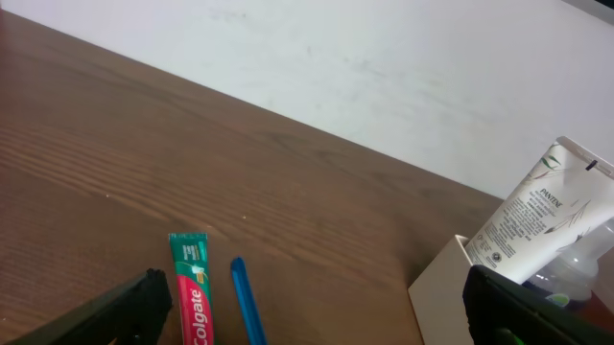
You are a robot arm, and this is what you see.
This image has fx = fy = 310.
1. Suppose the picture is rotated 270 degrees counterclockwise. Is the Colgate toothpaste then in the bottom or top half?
Top
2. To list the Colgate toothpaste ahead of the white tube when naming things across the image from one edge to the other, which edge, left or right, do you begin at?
Left
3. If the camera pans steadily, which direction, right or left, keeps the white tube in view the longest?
Right
